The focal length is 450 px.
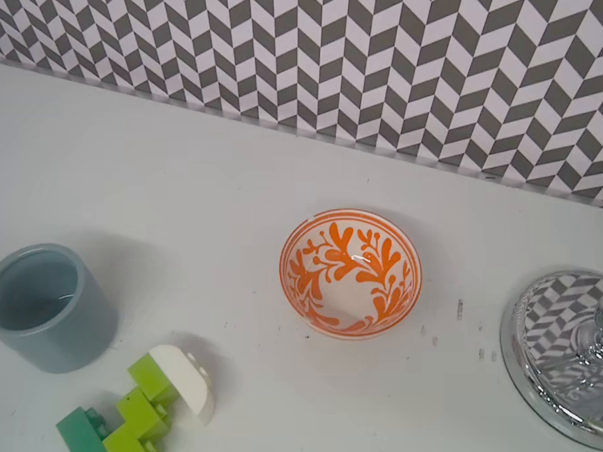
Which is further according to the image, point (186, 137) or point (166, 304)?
point (186, 137)

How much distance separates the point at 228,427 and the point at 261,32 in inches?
14.01

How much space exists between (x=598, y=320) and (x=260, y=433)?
0.279m

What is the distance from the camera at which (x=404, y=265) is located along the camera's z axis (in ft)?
1.236

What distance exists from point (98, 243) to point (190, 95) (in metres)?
0.215

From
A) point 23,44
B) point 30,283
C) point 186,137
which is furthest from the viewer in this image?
point 23,44

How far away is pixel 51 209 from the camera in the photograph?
0.446m

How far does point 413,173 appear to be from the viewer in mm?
493

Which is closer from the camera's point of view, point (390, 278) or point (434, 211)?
point (390, 278)

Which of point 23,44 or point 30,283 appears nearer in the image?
point 30,283

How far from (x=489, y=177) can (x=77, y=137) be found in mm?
465

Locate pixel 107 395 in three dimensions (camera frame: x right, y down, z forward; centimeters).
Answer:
(-15.6, 12.7, 34.1)

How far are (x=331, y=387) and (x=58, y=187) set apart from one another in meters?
0.342

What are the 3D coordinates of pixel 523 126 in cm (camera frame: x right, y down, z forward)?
(22.0, -9.1, 46.5)

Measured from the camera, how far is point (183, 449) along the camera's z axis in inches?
12.68

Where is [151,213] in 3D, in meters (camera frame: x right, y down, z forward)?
(-0.153, -0.011, 0.450)

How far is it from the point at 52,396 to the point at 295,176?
0.298 m

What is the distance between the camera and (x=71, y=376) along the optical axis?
34.9 centimetres

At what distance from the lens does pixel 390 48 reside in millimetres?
445

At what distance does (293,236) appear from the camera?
386 millimetres

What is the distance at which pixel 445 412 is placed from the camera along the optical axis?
0.350 meters

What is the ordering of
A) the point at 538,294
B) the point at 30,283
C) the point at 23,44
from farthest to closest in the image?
the point at 23,44, the point at 538,294, the point at 30,283

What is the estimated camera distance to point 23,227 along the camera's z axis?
1.418 feet
